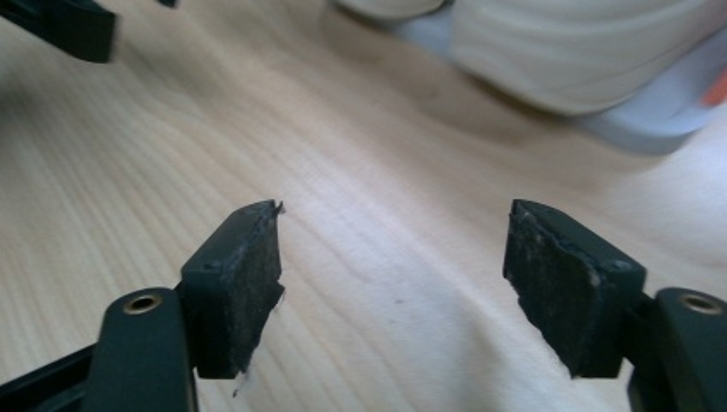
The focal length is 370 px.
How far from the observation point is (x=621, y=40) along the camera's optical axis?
0.416 ft

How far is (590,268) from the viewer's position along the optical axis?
0.07m

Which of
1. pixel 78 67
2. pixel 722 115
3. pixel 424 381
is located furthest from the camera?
pixel 78 67

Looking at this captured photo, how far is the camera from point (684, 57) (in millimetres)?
174

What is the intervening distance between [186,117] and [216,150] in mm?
33

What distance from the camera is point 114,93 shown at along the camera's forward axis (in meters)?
0.22

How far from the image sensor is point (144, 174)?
181 millimetres

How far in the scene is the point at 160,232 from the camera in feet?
0.53

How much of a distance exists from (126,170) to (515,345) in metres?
0.19

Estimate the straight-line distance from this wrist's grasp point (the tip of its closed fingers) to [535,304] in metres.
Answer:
0.04

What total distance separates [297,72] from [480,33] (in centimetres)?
10.6

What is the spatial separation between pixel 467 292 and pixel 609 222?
65 mm

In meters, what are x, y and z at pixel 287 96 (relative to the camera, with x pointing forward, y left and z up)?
(0.201, 0.041, 0.059)

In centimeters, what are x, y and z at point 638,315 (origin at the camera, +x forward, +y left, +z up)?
(6.7, -5.0, -2.0)

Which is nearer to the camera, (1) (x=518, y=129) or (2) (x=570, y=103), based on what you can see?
(2) (x=570, y=103)

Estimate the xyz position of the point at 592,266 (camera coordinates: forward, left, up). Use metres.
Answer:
(0.068, -0.042, -0.011)

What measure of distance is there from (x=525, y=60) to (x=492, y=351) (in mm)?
105

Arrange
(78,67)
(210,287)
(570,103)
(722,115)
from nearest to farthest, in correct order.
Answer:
1. (210,287)
2. (570,103)
3. (722,115)
4. (78,67)

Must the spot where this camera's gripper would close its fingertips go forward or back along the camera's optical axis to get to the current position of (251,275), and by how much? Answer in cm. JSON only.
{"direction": "back", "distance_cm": 3.4}

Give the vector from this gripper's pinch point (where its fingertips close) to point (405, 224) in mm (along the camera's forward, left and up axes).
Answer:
(41, -9, -1)

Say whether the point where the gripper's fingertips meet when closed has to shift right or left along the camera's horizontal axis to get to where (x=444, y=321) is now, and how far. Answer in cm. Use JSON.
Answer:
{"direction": "right", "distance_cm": 2.0}

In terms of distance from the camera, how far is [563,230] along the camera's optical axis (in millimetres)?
81

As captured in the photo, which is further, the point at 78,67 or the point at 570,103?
the point at 78,67

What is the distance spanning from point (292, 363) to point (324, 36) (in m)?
0.18

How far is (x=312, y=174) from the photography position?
171 millimetres

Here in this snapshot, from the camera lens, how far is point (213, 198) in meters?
0.17
